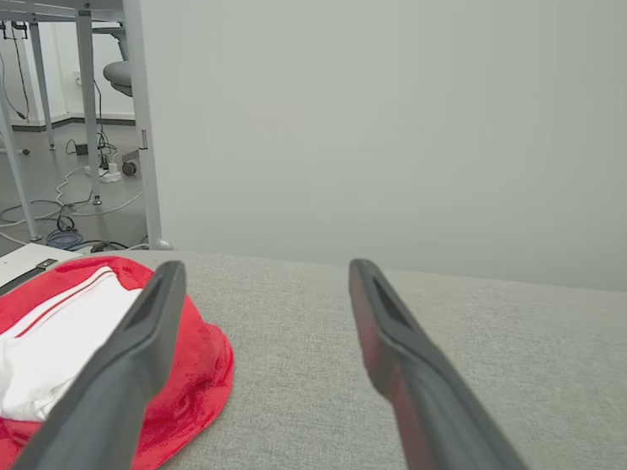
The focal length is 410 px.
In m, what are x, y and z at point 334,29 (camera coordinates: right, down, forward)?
(0.028, -0.290, 0.593)

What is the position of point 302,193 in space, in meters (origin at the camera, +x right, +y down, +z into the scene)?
(-0.021, -0.070, 0.703)

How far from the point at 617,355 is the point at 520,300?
96 millimetres

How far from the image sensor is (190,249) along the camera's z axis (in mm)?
771

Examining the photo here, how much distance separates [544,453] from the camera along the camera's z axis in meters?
0.271

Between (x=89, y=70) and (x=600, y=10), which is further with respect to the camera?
(x=89, y=70)

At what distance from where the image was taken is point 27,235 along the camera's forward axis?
1.258 meters

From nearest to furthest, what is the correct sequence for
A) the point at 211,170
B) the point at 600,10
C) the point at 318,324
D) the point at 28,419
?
the point at 28,419 < the point at 318,324 < the point at 600,10 < the point at 211,170

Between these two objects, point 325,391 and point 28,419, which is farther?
point 325,391

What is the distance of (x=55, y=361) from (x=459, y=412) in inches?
10.87

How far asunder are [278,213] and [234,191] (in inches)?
3.40

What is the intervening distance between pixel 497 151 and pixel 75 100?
2.982m

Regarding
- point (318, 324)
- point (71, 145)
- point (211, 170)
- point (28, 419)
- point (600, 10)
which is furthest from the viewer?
point (71, 145)

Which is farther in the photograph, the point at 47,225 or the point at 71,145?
the point at 71,145

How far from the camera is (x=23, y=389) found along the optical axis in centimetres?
23.2

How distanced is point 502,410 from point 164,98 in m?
0.622

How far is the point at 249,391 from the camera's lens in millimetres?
290

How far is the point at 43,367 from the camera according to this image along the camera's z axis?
0.246 meters

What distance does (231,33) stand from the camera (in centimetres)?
60.3

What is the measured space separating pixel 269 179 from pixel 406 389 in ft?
2.106

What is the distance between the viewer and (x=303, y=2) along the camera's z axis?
22.85 inches

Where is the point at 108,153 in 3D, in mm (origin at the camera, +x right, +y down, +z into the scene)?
(-1087, -441, 2057)

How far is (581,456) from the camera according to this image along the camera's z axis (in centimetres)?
27.2
